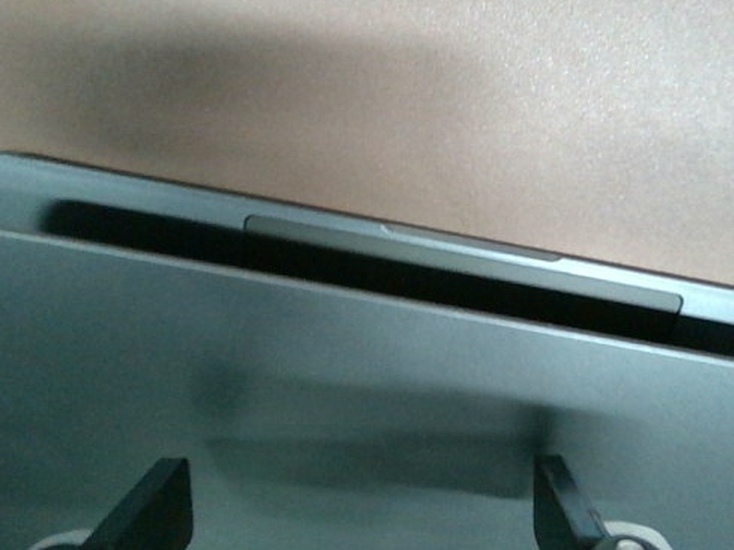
camera range to point (36, 155):
0.182 m
camera range to point (342, 233):
0.177 m
camera range to point (456, 191):
0.176 m
camera range to point (501, 370):
0.147 m
